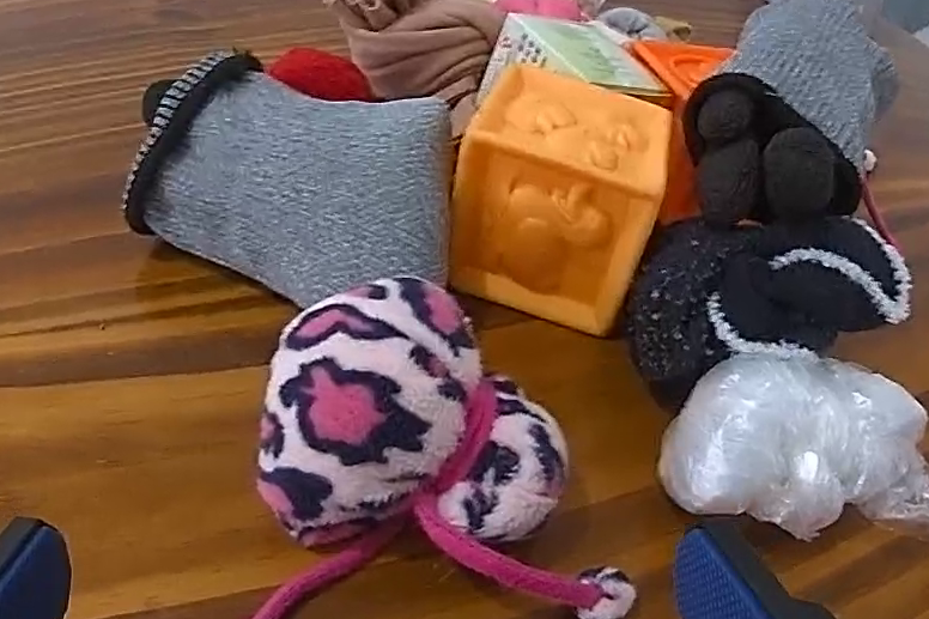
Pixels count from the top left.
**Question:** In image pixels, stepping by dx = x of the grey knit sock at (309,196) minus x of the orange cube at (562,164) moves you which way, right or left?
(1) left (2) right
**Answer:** (1)

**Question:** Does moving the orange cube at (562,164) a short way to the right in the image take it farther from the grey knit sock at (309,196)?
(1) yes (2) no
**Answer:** (1)

